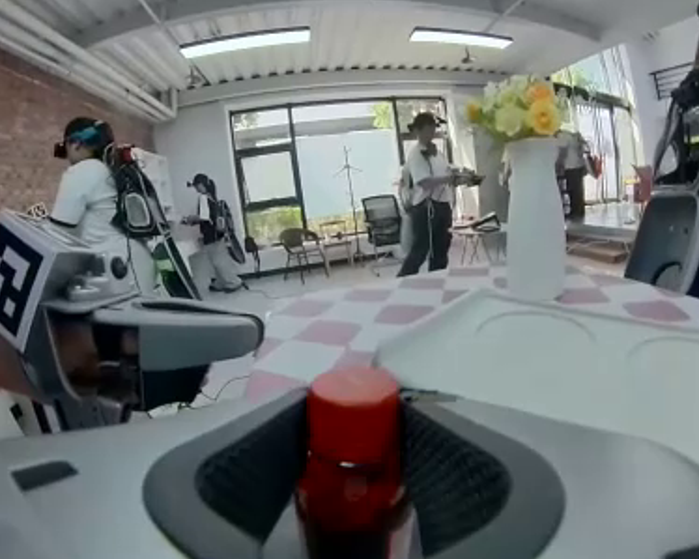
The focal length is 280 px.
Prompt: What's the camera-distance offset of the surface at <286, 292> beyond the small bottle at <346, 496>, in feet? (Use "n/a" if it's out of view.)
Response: 10.9 ft farther.

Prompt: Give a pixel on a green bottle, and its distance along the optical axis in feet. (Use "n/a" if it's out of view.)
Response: n/a

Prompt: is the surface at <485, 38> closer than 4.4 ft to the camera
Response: No

